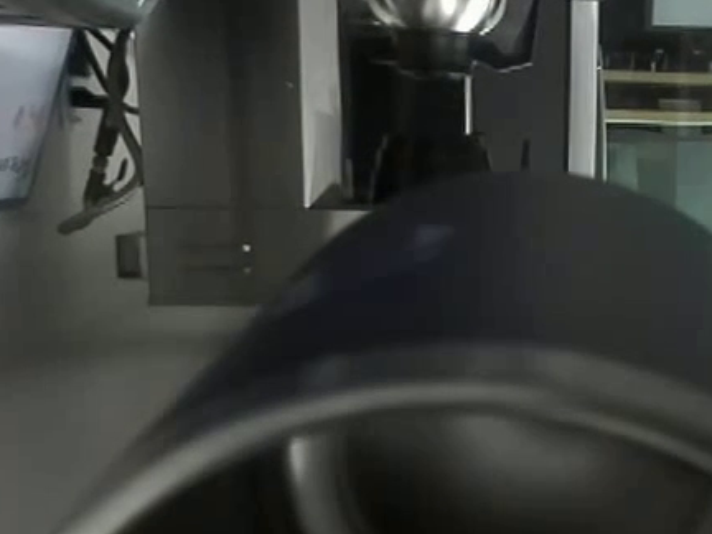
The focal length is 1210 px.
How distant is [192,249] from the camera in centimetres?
147.4

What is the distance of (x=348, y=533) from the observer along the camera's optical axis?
0.646ft

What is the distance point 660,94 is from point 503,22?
13.874 feet

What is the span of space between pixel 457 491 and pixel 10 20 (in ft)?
2.859

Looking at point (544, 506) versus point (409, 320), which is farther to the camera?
point (544, 506)

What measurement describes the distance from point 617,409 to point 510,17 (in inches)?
55.22

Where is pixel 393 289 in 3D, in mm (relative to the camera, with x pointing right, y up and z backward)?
(4, -2, -127)

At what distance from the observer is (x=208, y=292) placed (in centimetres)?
147.1

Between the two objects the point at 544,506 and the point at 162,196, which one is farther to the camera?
the point at 162,196

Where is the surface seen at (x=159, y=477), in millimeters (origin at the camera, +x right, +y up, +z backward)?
(-17, -19, -113)

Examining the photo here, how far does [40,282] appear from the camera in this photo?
151.6 cm

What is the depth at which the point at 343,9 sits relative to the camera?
152.7 centimetres

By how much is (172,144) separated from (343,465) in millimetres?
1307

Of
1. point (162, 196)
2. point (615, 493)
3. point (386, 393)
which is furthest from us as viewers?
point (162, 196)

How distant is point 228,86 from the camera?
1.466 m

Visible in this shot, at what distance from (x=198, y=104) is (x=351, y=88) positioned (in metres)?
0.195

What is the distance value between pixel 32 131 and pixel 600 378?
140.6cm

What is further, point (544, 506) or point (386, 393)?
point (544, 506)

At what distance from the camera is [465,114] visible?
5.165 ft

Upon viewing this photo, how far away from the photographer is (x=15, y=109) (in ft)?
4.602

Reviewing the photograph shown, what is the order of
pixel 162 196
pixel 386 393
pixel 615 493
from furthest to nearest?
pixel 162 196 → pixel 615 493 → pixel 386 393

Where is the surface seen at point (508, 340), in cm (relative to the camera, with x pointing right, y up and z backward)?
(1.4, -0.7, -10.9)

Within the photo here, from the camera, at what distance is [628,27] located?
5.526 m
